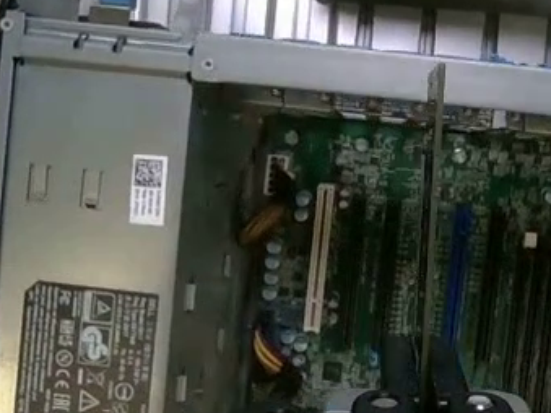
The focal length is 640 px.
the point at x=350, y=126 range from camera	37.5 cm
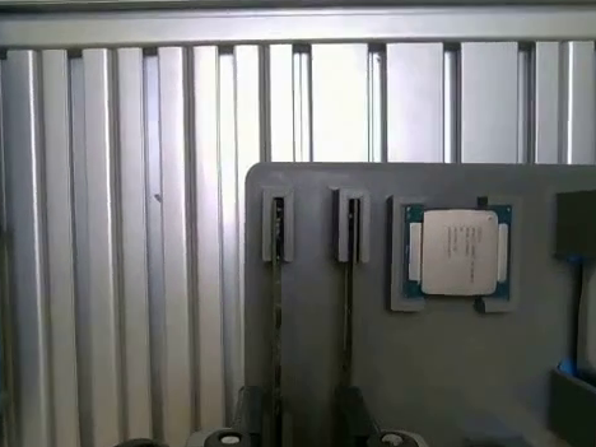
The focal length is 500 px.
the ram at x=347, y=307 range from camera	25.7 cm
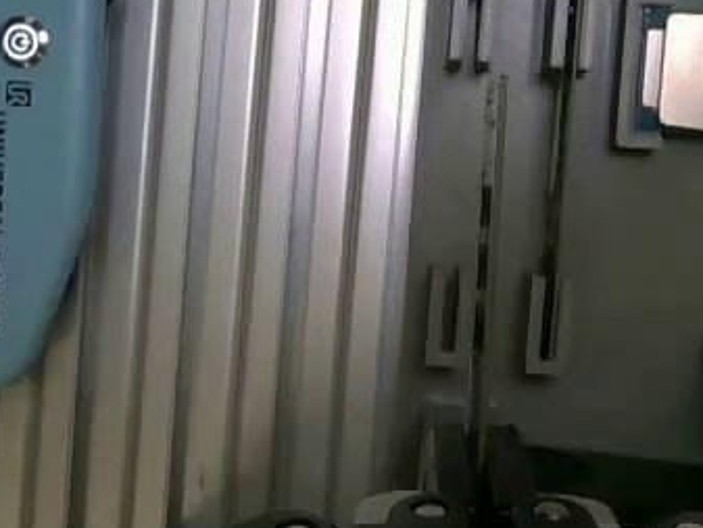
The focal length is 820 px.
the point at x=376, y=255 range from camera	32.4 cm
